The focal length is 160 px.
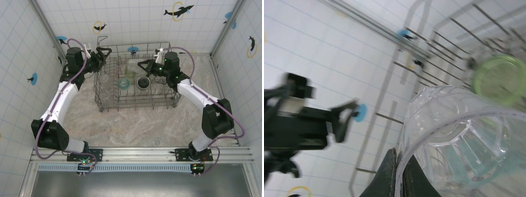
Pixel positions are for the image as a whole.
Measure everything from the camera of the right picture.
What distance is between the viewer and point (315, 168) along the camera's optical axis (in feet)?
2.106

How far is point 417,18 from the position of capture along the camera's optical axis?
57.0cm

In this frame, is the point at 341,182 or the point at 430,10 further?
the point at 341,182

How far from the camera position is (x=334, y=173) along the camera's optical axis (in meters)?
0.671

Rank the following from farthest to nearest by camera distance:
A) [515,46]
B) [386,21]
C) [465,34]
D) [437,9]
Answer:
1. [386,21]
2. [465,34]
3. [437,9]
4. [515,46]

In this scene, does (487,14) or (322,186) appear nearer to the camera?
(487,14)

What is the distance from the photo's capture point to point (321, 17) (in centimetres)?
63.0

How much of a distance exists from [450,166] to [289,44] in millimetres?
686

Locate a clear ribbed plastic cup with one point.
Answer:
(456,135)

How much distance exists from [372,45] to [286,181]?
2.114 feet

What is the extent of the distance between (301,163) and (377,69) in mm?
491

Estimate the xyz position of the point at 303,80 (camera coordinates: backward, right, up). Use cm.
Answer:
(-28.6, -16.7, 3.4)

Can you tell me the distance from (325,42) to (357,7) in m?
0.191

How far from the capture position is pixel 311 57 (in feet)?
2.046

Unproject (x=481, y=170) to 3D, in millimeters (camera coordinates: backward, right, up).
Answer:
(-143, 76, -64)

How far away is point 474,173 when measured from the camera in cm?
14.2

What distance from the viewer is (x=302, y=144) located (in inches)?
9.48

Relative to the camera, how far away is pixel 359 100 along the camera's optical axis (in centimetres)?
70.2
